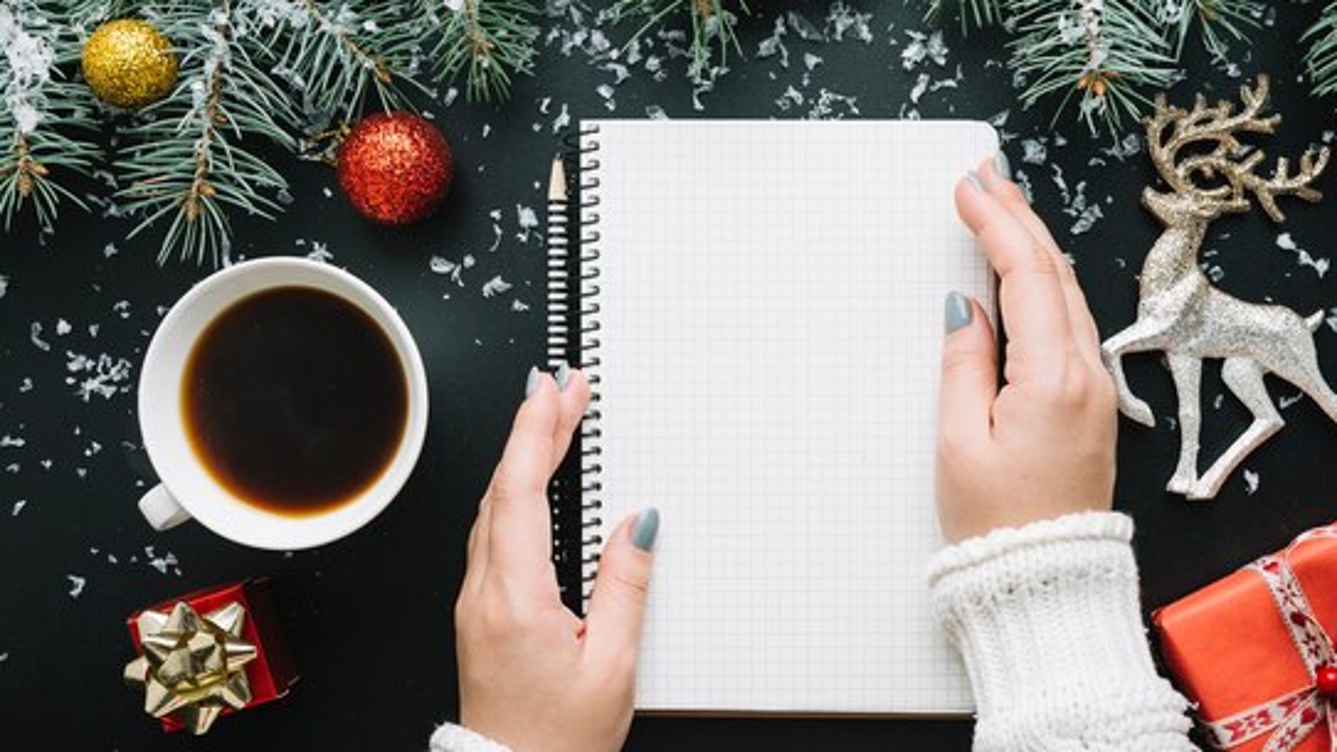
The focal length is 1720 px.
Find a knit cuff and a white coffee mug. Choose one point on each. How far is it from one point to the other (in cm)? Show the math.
Knit cuff: pixel (1047, 615), depth ≈ 55.3 cm
White coffee mug: pixel (178, 445), depth ≈ 57.5 cm
Difference across the image ≈ 29.3 cm
Depth difference = 57.5 − 55.3 = 2.2 cm
Distance = √(difference across the image² + depth difference²) = √(29.3² + 2.2²) = 29.4 cm
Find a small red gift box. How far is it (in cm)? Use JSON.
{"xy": [1323, 674], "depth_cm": 58.7}
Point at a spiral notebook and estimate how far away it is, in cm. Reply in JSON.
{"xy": [770, 398], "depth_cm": 60.9}
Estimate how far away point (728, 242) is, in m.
0.61
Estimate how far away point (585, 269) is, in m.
0.61
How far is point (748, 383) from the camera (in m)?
0.61
